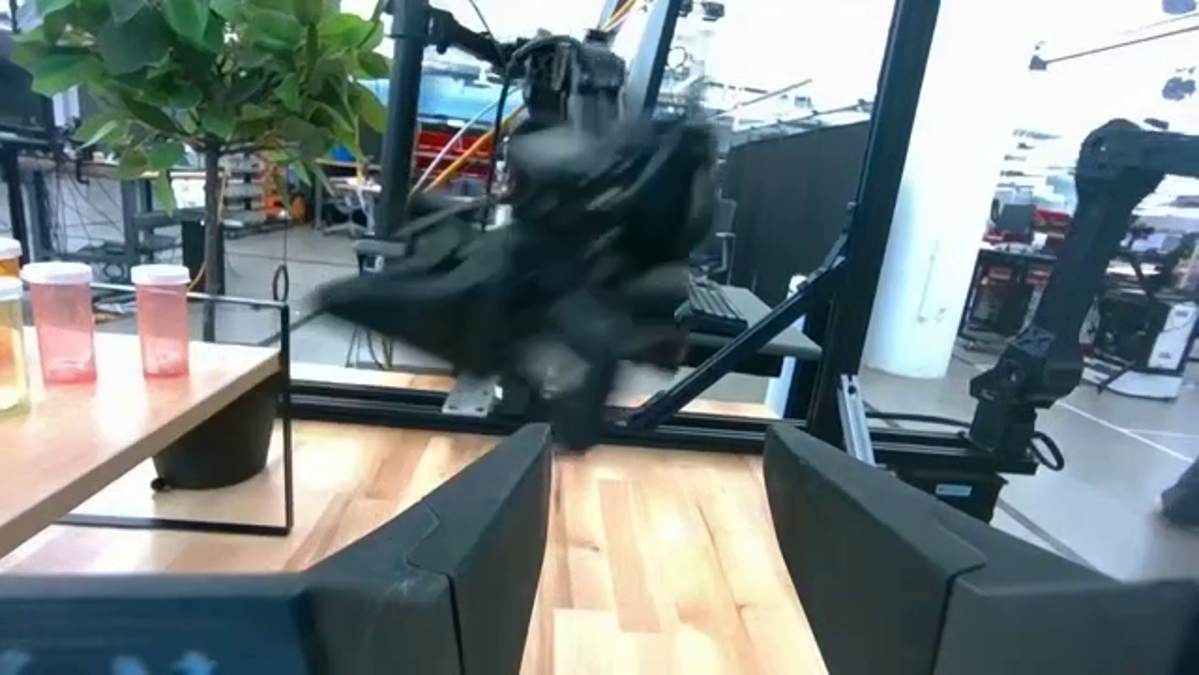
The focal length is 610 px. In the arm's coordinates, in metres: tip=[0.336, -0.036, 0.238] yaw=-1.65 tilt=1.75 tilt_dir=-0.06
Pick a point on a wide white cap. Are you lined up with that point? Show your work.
Wide white cap: at (10, 284)
Going straight down, the gripper lands: below the image
Offset right in the image ≈ -0.286 m
Offset up in the image ≈ 0.174 m
Image right, in the arm's axes = (cos(yaw), sin(yaw)) = (cos(-1.65), sin(-1.65)) = (-0.079, -0.997)
Image up, in the arm's axes = (-sin(yaw), cos(yaw)) = (0.997, -0.079)
Move = offset right × image right + offset up × image up = -0.286 × (-0.079, -0.997) + 0.174 × (0.997, -0.079) = (0.196, 0.271) m
New position = tip + move = (0.336, -0.036) + (0.196, 0.271) = (0.532, 0.235) m
Length of the move = √(0.196² + 0.271²) = 0.334 m
Lined up (within 0.02 m)? 0.334 ≥ 0.02, so no
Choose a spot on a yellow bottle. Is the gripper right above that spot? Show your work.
Yellow bottle: at (14, 381)
Going straight down, the gripper lands: below the image
Offset right in the image ≈ -0.290 m
Offset up in the image ≈ 0.178 m
Image right, in the arm's axes = (cos(yaw), sin(yaw)) = (cos(-1.65), sin(-1.65)) = (-0.079, -0.997)
Image up, in the arm's axes = (-sin(yaw), cos(yaw)) = (0.997, -0.079)
Move = offset right × image right + offset up × image up = -0.290 × (-0.079, -0.997) + 0.178 × (0.997, -0.079) = (0.200, 0.275) m
New position = tip + move = (0.336, -0.036) + (0.200, 0.275) = (0.536, 0.239) m
Length of the move = √(0.200² + 0.275²) = 0.340 m
Lined up (within 0.02 m)? 0.340 ≥ 0.02, so no
